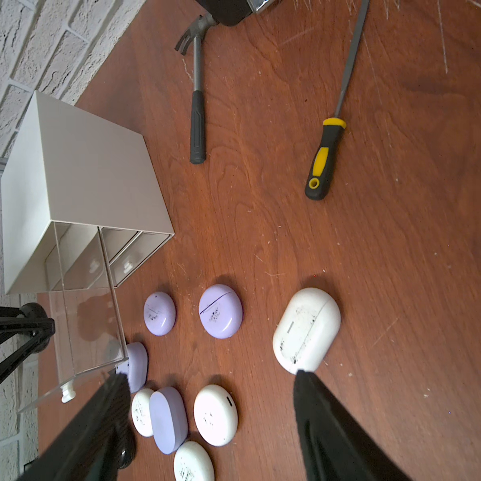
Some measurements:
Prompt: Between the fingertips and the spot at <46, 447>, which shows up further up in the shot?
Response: the fingertips

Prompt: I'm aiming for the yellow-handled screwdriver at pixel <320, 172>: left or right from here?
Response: right

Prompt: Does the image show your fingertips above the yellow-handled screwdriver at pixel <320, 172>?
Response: no

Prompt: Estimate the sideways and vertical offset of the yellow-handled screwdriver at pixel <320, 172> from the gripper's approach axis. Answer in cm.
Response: right: 8.4 cm / up: 3.4 cm

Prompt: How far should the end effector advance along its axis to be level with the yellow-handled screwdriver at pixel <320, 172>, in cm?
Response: approx. 15.0 cm

